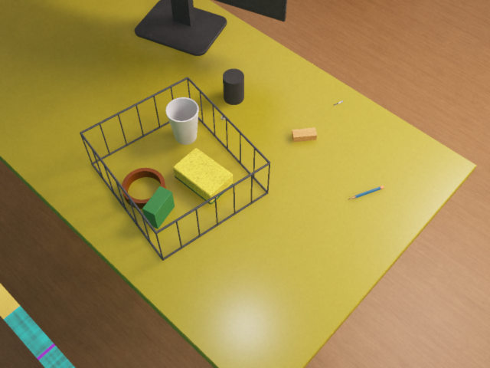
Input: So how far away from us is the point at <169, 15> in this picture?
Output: 1.56 m
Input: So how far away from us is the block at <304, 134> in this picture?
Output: 1.30 m
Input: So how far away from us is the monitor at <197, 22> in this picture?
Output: 1.54 m
